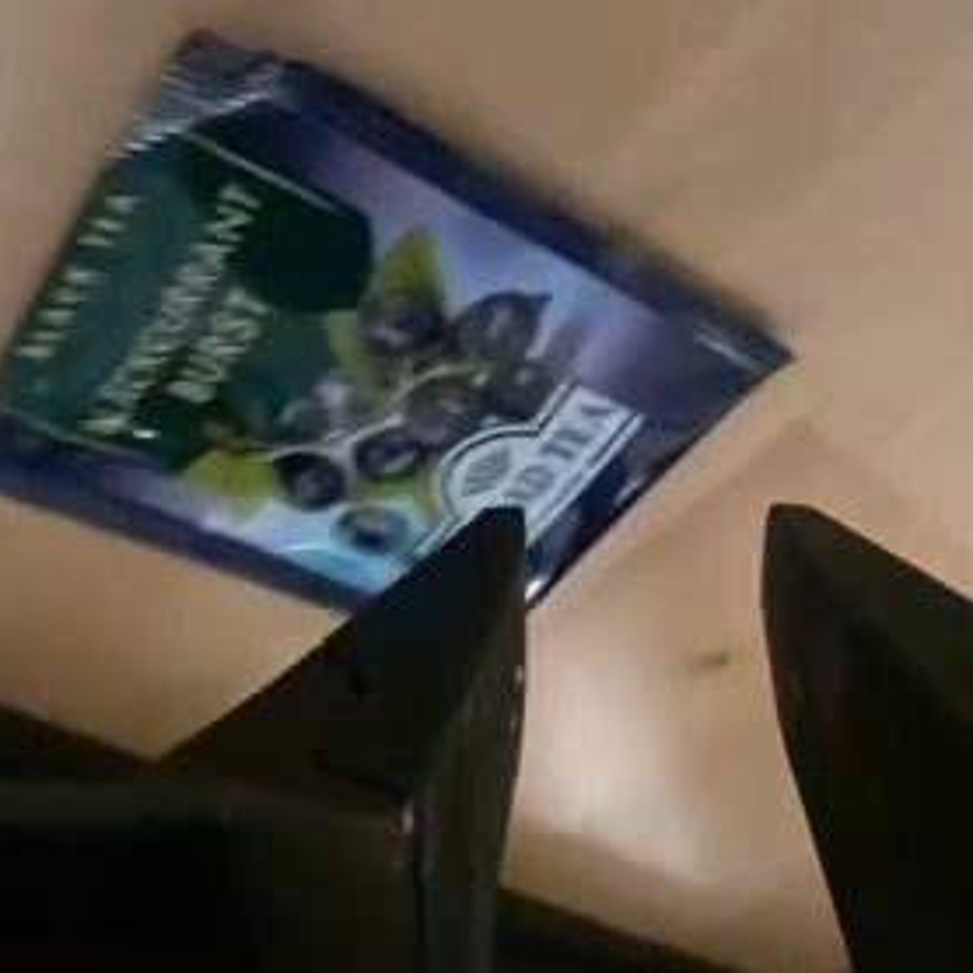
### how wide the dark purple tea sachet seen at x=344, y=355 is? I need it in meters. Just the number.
0.075

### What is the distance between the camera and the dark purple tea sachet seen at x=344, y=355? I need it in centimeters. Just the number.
12.8

